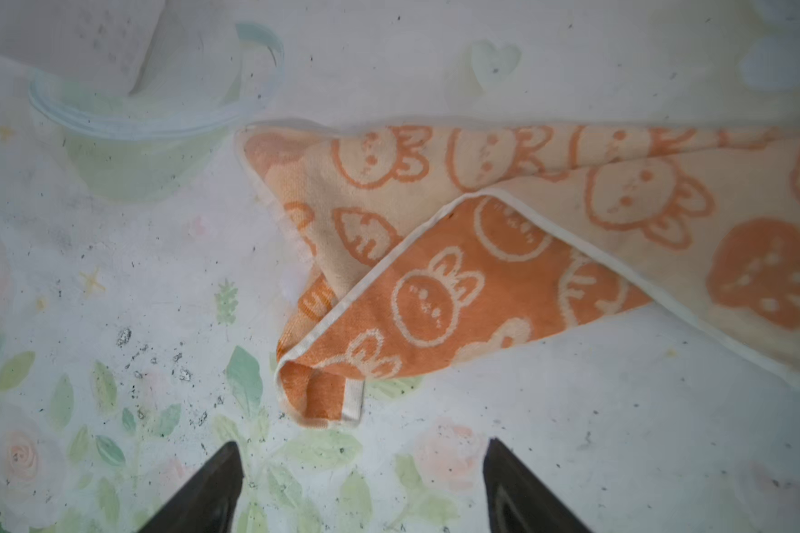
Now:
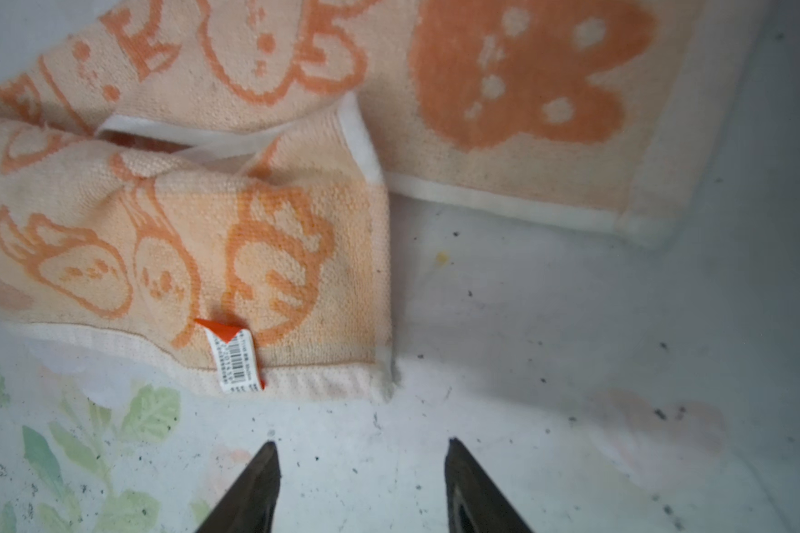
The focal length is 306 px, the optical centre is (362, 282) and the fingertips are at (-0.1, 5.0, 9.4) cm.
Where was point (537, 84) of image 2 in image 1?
[764, 287]
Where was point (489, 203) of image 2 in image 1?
[718, 336]
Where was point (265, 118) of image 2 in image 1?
[596, 235]
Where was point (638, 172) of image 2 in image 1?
out of view
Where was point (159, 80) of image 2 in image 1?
[544, 184]
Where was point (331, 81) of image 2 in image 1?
[666, 240]
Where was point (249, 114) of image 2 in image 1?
[587, 228]
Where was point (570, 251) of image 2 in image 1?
[754, 378]
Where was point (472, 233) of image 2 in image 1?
[695, 347]
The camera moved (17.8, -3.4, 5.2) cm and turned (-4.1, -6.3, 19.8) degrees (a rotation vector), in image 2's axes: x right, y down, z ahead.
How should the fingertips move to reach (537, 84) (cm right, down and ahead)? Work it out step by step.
Match in image 1: (764, 287)
Lens distortion: small
Corrected for the turn = (764, 287) rotated by (4.1, 6.3, -19.8) degrees = (849, 94)
Disparity in x = 849 - 537 = 312 px
Pixels from centre = 849 - 362 = 487 px
Depth = (focal length * move right - pixels from centre * move ahead) / disparity = (306 * 17.8 - 487 * 5.2) / 312 = (5446.8 - 2532.4) / 312 = 2914.4 / 312 = 9.3 cm
Right of the camera ≈ 5.4 cm
Down from the camera ≈ -5.7 cm
Offset = (right, down, depth) - fingertips = (5.4, -5.7, 9.3) - (-0.1, 5.0, 9.4) = (5.5, -10.7, -0.1) cm
Would closing now pinch that exact spot? no
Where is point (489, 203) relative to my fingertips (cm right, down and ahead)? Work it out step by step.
Match in image 1: (718, 336)
Lens distortion: small
Corrected for the turn = (718, 336) rotated by (4.1, 6.3, -19.8) degrees = (804, 171)
Disparity in x = 804 - 489 = 315 px
Pixels from centre = 804 - 362 = 442 px
Depth = (focal length * move right - pixels from centre * move ahead) / disparity = (306 * 17.8 - 442 * 5.2) / 315 = (5446.8 - 2298.4) / 315 = 3148.4 / 315 = 10.0 cm
Right of the camera ≈ 4.2 cm
Down from the camera ≈ -2.4 cm
Offset = (right, down, depth) - fingertips = (4.2, -2.4, 10.0) - (-0.1, 5.0, 9.4) = (4.3, -7.4, 0.6) cm
Would closing now pinch that exact spot? no
